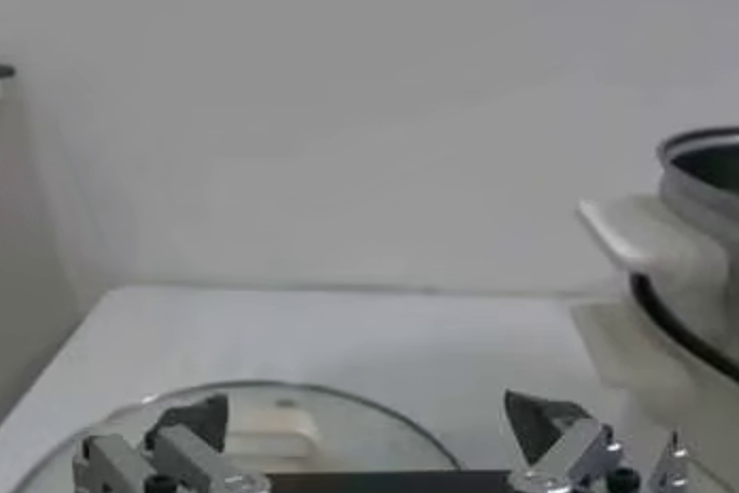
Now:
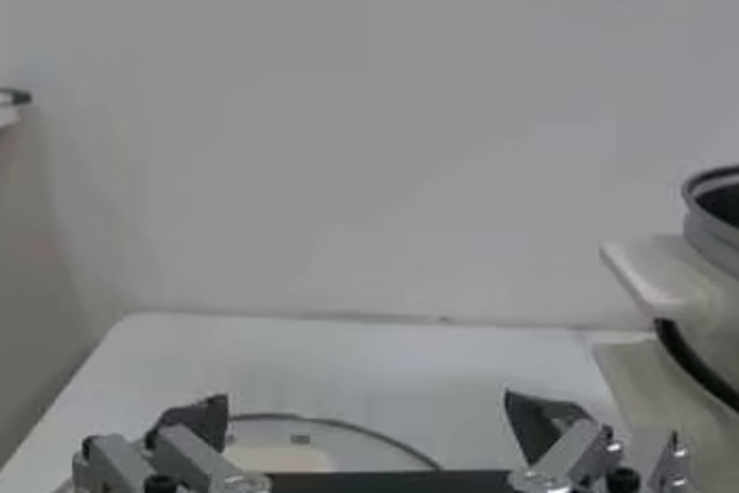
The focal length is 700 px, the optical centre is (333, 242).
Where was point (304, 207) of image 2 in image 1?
[290, 178]
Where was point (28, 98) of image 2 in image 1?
[12, 72]
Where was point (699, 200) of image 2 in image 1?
[675, 161]
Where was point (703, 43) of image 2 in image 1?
[685, 11]
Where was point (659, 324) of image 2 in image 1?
[634, 281]
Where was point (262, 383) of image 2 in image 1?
[249, 355]
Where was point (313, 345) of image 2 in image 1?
[300, 315]
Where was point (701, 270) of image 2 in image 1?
[675, 227]
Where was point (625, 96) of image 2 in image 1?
[607, 65]
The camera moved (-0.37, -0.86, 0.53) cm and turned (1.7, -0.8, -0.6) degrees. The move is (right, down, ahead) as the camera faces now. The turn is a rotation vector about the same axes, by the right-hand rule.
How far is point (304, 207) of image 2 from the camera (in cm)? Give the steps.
Match in image 1: (290, 178)
Lens distortion: small
Without the rotation = (290, 178) rotated by (-1.7, 0.8, 0.6) degrees = (300, 199)
Shift in y = 199 - 207 = -8 px, too small to triangulate
Estimated depth ≈ 69.6 cm
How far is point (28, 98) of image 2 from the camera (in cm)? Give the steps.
Match in image 1: (12, 72)
Lens distortion: small
Without the rotation = (12, 72) rotated by (-1.7, 0.8, 0.6) degrees = (28, 92)
Shift in y = 92 - 98 = -6 px, too small to triangulate
Estimated depth ≈ 67.5 cm
